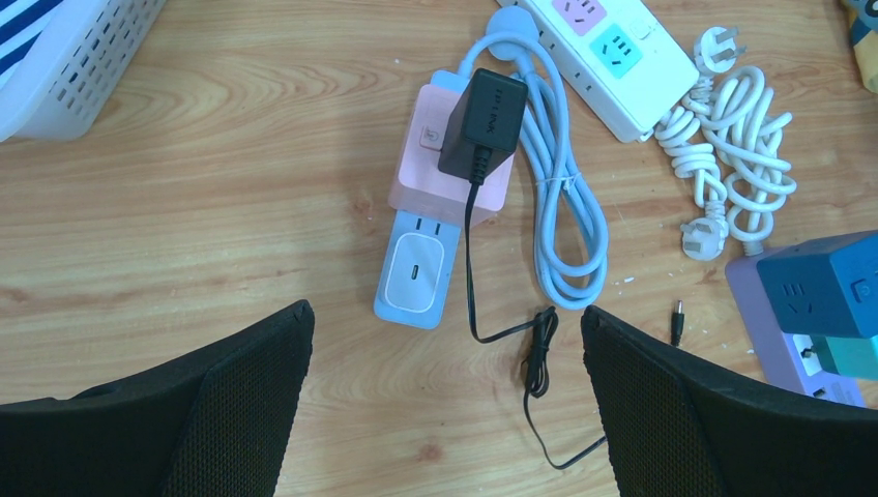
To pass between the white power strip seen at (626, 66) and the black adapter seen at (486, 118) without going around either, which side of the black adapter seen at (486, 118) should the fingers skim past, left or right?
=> right
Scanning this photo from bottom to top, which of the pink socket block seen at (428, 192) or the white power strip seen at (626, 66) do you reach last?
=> the white power strip
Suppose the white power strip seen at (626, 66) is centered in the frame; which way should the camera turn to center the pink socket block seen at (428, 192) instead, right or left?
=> left
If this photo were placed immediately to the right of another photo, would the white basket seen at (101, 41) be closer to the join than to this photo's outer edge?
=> yes
